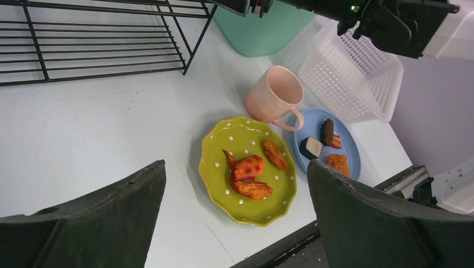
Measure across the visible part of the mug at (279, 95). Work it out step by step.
Actual size ≈ 11.1 cm
Edge pixels: (270, 123), (288, 69)
Size in the image = √((288 − 270)² + (123 − 69)²) = 57 px
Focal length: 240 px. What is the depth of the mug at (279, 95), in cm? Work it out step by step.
Distance = focal length × actual size ÷ size in the image = 240 × 11.1 ÷ 57 = 46.7 cm
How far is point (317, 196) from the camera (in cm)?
12.9
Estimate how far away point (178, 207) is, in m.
0.353
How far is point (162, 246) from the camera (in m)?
0.323
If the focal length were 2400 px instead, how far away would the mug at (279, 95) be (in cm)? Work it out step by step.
Distance = focal length × actual size ÷ size in the image = 2400 × 11.1 ÷ 57 = 467.4 cm
